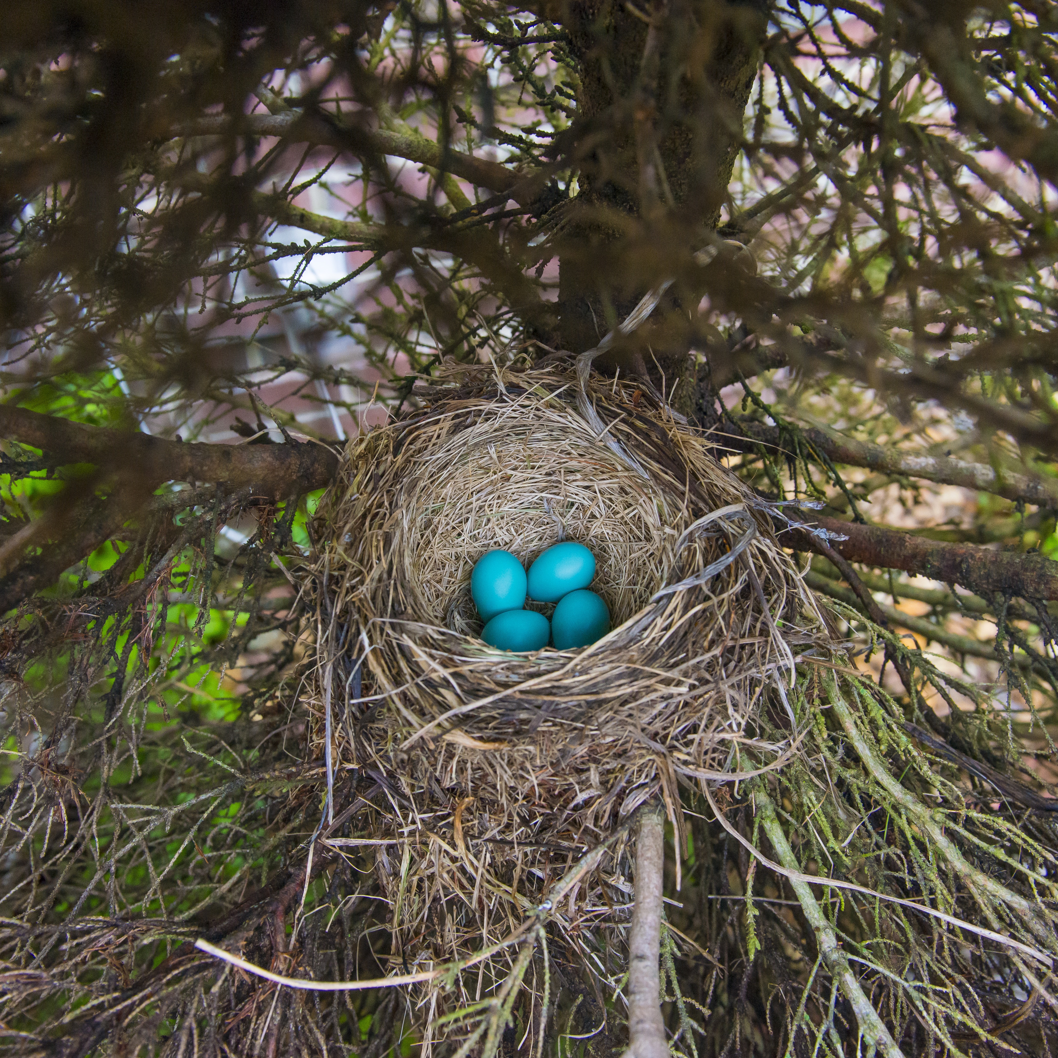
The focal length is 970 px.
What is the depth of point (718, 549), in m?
0.356
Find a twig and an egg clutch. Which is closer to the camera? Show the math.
Twig: pixel (448, 968), depth ≈ 27.2 cm
Egg clutch: pixel (539, 586), depth ≈ 42.3 cm
Depths: 27.2 < 42.3
Answer: twig
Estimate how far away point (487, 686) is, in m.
0.319
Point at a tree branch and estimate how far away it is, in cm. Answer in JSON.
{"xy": [1022, 581], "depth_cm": 34.5}
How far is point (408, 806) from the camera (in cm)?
32.1
